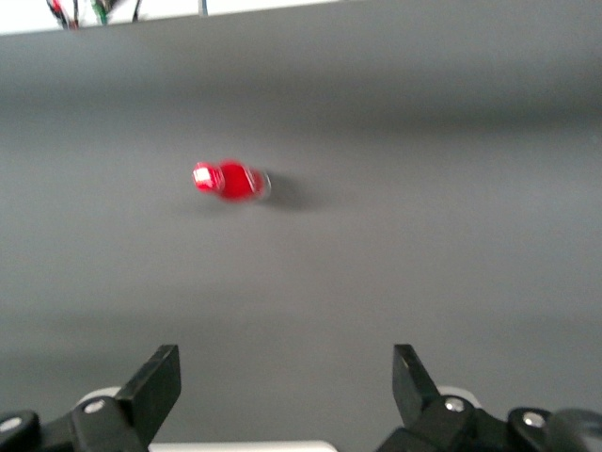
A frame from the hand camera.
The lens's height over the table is 56 cm.
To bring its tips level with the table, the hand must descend 41 cm.
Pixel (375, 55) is 0 cm above the table.
